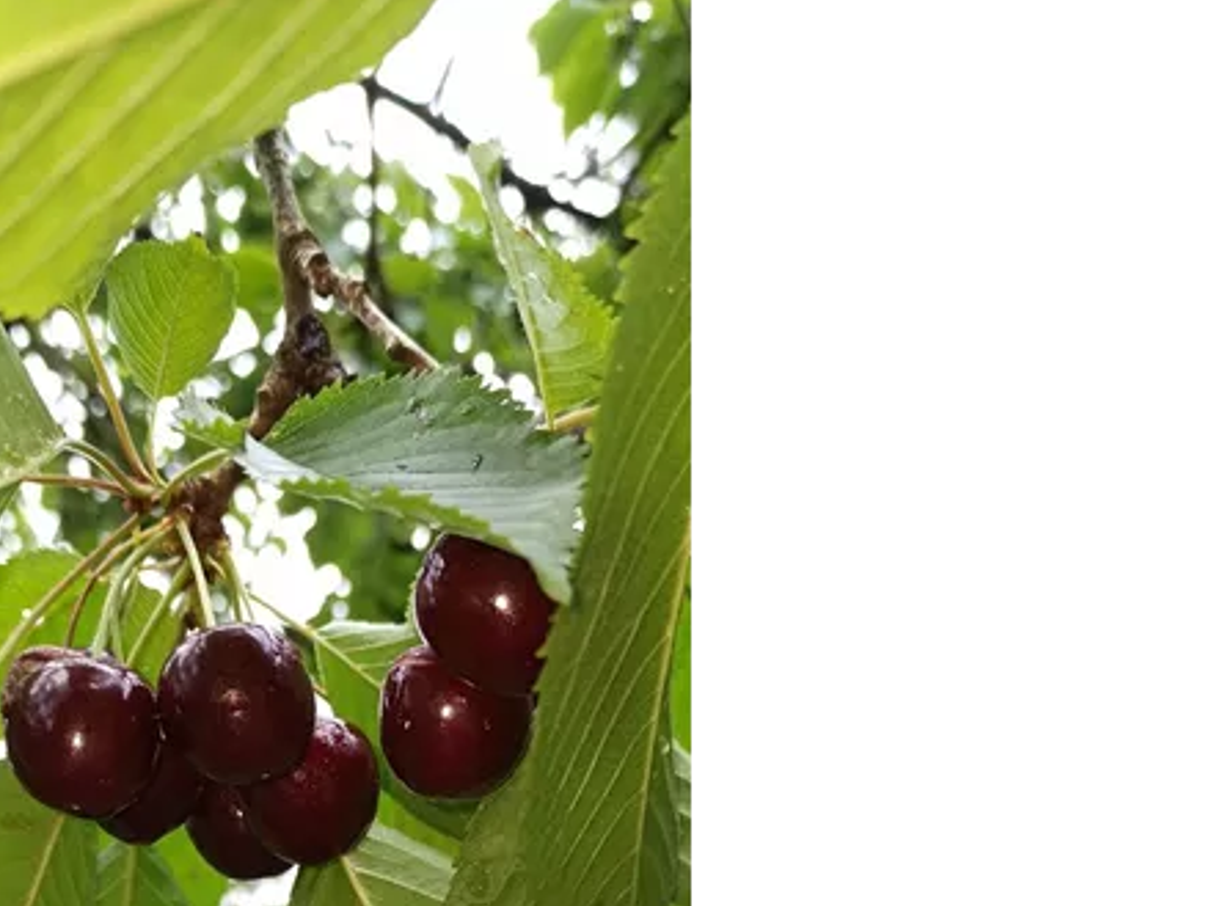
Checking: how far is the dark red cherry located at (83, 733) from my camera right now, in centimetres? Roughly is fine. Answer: 41 cm
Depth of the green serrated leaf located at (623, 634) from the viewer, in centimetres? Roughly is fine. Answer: 38 cm
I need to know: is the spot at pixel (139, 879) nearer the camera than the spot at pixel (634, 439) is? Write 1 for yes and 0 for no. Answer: 0
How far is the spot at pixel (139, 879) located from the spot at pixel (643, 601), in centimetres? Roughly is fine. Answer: 13 cm
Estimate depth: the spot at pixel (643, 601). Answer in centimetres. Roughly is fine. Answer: 38 cm
